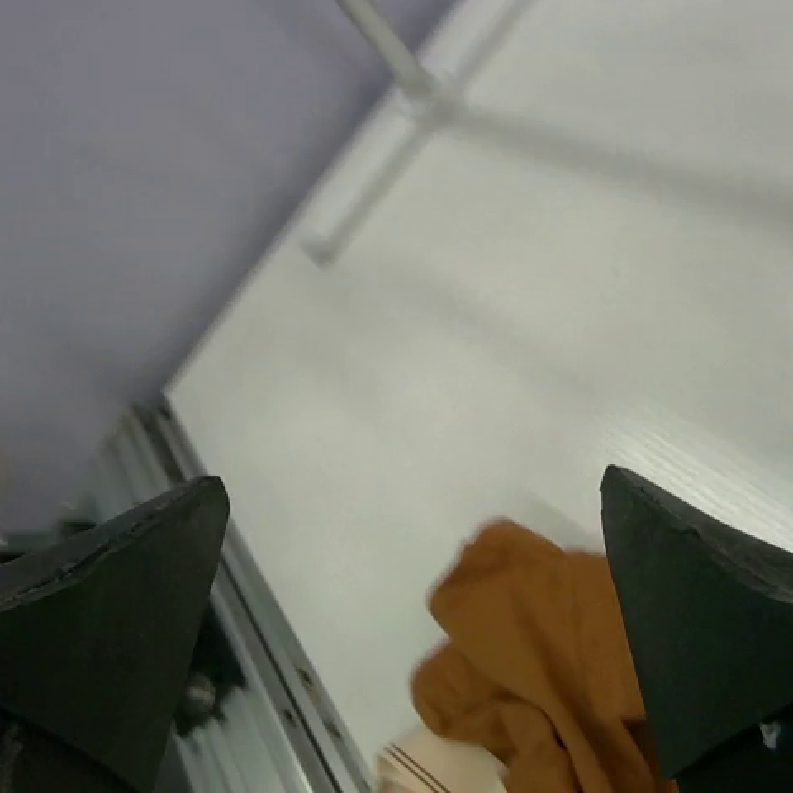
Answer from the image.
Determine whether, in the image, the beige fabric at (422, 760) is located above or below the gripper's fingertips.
below

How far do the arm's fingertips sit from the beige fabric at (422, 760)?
10.6 inches

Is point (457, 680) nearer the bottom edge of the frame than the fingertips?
yes

